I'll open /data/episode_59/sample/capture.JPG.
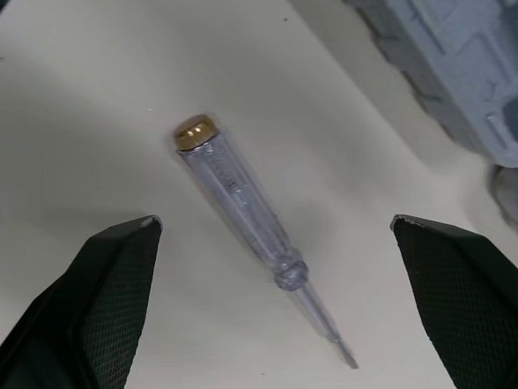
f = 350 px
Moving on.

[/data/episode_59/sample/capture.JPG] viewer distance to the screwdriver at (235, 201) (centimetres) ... 11.1
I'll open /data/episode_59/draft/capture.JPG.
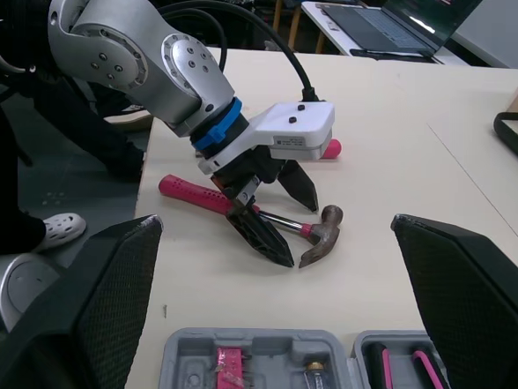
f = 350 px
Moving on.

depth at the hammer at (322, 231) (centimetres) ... 31.2
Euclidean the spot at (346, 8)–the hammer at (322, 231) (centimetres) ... 100.5
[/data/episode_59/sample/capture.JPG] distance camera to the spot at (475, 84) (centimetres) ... 9.9
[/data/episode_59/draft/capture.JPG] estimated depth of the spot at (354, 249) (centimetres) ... 31.8
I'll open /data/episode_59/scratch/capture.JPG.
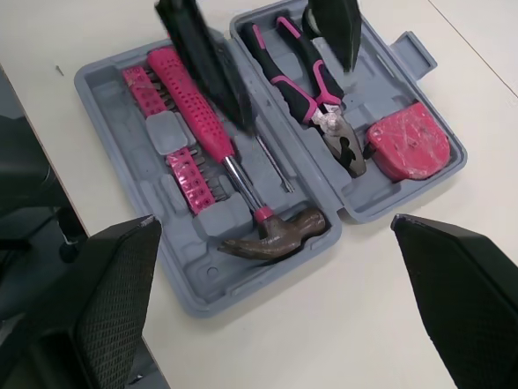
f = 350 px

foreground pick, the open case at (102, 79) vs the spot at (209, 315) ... spot at (209, 315)
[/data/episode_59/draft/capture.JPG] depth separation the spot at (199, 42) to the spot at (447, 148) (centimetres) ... 19.2
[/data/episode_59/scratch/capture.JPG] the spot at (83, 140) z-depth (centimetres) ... 25.3
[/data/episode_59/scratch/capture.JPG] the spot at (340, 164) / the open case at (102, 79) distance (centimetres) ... 19.3
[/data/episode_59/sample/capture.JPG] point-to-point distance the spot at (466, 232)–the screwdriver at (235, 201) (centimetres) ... 6.4
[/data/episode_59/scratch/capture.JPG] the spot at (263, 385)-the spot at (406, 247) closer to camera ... spot at (406, 247)
